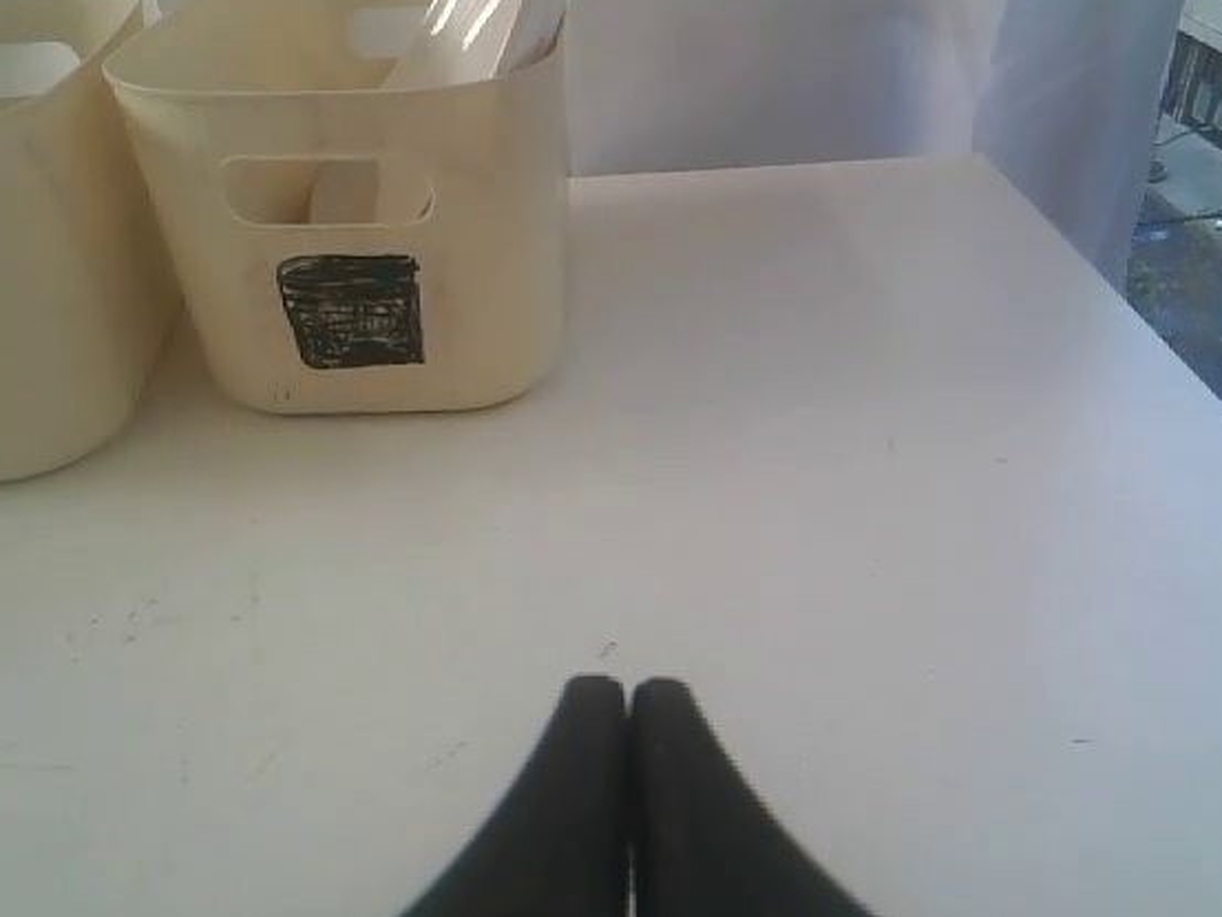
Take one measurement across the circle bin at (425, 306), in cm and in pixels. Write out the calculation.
True size ≈ 15.9 cm
Edge pixels: (153, 194), (564, 194)
Size in pixels = 564 − 153 = 411 px
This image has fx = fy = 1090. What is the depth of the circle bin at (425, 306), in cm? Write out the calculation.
Depth = focal length × true size ÷ size in pixels = 1090 × 15.9 ÷ 411 = 42.2 cm
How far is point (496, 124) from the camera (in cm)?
40.2
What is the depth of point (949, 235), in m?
0.633
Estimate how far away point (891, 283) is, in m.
0.586
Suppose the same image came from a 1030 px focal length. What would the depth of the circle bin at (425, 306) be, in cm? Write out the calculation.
Depth = focal length × true size ÷ size in pixels = 1030 × 15.9 ÷ 411 = 39.8 cm
